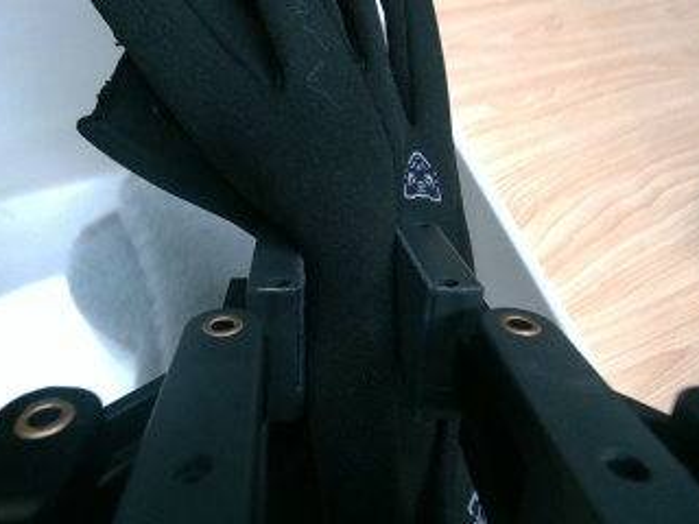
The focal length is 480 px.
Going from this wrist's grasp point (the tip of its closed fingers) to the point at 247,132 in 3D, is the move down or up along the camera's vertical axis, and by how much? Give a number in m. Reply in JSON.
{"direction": "up", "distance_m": 0.028}

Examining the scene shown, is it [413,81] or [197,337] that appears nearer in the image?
[197,337]

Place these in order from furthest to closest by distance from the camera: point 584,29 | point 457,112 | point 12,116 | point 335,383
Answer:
point 584,29
point 457,112
point 12,116
point 335,383

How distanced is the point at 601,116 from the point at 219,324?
0.462m

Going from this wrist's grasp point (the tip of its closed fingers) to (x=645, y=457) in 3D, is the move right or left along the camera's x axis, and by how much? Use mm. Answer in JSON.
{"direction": "right", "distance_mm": 31}

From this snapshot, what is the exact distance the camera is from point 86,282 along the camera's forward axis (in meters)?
0.247

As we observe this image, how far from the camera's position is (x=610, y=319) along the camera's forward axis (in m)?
0.358

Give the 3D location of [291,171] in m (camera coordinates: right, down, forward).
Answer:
(-0.012, -0.018, 0.096)

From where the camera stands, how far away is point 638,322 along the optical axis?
0.365m

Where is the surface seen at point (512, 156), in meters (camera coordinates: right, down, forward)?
(0.129, -0.084, 0.389)

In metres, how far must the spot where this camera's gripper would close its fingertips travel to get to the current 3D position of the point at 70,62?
0.181

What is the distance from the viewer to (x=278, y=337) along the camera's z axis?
0.084 m

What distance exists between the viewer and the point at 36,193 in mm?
255

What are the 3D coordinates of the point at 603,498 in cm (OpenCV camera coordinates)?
(2.5, 2.3, 4.8)

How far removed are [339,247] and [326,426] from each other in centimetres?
3.6

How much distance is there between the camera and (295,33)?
97 mm

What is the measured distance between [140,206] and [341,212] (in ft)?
0.665

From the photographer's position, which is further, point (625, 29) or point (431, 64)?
point (625, 29)

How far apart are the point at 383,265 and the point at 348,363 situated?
2.1 cm

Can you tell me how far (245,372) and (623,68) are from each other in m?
0.538

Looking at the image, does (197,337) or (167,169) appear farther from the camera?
(167,169)

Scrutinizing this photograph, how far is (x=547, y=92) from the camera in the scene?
43.0 cm

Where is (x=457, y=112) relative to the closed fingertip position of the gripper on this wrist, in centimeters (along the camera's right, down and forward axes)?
(8.5, -12.2, 27.6)

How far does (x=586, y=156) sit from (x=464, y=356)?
39.1 cm

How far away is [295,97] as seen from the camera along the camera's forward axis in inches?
3.78

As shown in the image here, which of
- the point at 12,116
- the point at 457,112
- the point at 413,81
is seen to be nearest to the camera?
the point at 413,81

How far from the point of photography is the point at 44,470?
4.9cm
